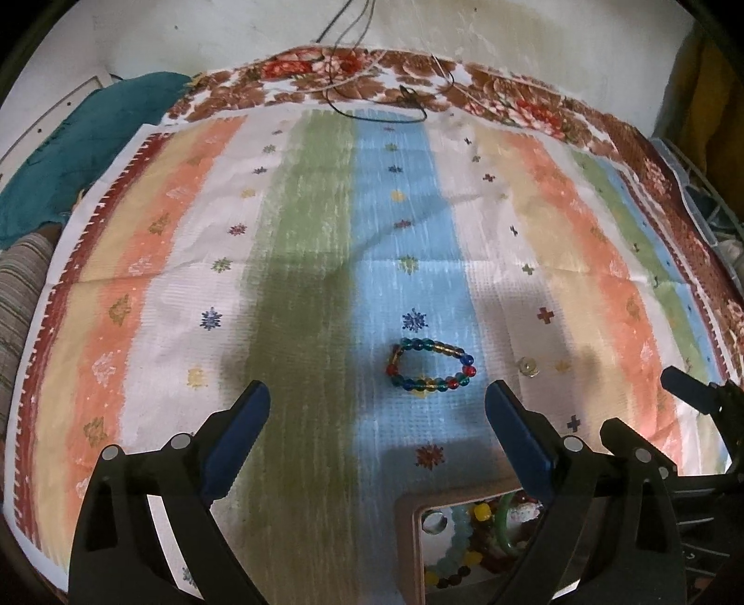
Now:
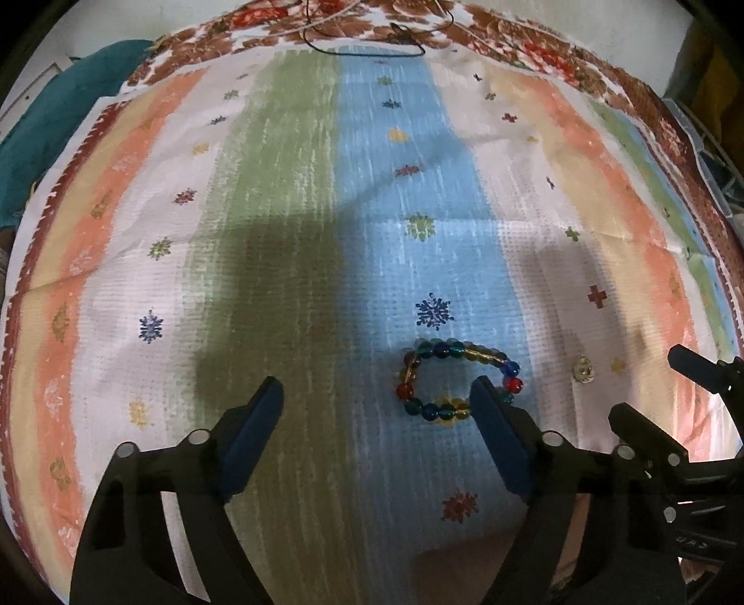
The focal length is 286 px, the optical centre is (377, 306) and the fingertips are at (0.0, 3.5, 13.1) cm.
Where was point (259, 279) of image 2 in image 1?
[297, 293]
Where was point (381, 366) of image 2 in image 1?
[377, 354]
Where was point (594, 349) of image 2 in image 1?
[540, 352]
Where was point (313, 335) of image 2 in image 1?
[332, 332]
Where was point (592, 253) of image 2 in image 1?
[543, 283]
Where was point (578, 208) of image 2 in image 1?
[535, 249]
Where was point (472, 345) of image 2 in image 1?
[440, 343]
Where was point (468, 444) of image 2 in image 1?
[436, 410]
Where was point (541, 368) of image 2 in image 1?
[493, 362]
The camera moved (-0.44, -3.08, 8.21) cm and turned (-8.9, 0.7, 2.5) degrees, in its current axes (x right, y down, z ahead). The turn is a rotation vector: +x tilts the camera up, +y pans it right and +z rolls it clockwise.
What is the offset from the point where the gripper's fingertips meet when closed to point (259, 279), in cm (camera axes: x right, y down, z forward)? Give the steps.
Match in image 1: (297, 293)
Lens distortion: too large to triangulate
Estimated depth ≈ 16.5 cm
Right of the camera ≈ -7.2 cm
Down from the camera ≈ -1.7 cm
From the fingertips = (right, down, depth) − fingertips = (-7.2, -1.7, 16.5) − (0.0, 3.5, 13.1) = (-7.2, -5.2, 3.4) cm
Between the fingers? no
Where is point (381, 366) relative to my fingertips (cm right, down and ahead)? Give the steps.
Match in image 1: (377, 354)
Lens distortion: small
Corrected for the turn = (377, 354) rotated by (8.9, -0.7, -2.5) degrees = (375, 309)
Disparity in y = 309 − 366 = -57 px
Pixels from centre = 309 − 306 = 3 px
Depth = (focal length × move down − pixels from centre × move ahead) / disparity = (286 × (-3.08) − 3 × 8.21) / (-57) = (-880.88 − 24.63) / (-57) = -905.51 / (-57) = 15.9 cm
Right of the camera = (x − centre x) × depth / focal length = (381 − 377) × 15.9 / 286 = 0.2 cm
Down from the camera = (y − centre y) × depth / focal length = (366 − 306) × 15.9 / 286 = 3.3 cm
From the fingertips = (right, down, depth) − fingertips = (0.2, 3.3, 15.9) − (0.0, 3.5, 13.1) = (0.2, -0.2, 2.8) cm
Between the fingers? no
